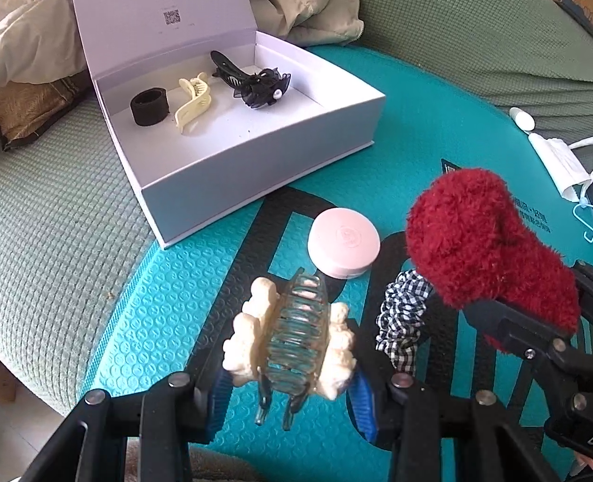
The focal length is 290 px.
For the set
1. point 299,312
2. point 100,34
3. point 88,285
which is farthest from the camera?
point 100,34

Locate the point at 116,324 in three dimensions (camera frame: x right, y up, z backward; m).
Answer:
(-0.143, -0.066, -0.193)

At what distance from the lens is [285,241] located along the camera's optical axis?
0.839ft

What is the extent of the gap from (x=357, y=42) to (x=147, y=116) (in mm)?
566

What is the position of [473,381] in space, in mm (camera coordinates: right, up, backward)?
(159, -124, -202)

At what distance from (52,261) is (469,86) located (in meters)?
0.915

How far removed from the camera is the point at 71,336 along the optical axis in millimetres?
181

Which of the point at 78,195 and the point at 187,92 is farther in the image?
the point at 187,92

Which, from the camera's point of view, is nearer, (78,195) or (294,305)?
(294,305)

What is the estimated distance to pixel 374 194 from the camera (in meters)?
0.304

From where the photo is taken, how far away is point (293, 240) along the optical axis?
0.845 feet

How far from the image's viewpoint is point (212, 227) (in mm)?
250

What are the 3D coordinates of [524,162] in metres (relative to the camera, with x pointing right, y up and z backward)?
(0.451, 0.159, -0.430)

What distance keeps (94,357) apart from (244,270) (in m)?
0.147

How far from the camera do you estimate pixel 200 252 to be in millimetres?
235

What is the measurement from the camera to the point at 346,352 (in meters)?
0.094

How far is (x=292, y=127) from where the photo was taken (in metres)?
0.231

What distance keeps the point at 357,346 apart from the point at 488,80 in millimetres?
820

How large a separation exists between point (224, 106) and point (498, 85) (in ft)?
2.348

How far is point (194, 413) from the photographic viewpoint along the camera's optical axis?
6.8cm

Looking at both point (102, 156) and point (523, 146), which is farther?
point (523, 146)

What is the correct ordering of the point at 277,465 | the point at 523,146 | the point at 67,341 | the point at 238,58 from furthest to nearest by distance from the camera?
the point at 523,146
the point at 238,58
the point at 67,341
the point at 277,465

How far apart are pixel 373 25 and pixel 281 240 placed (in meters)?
0.647
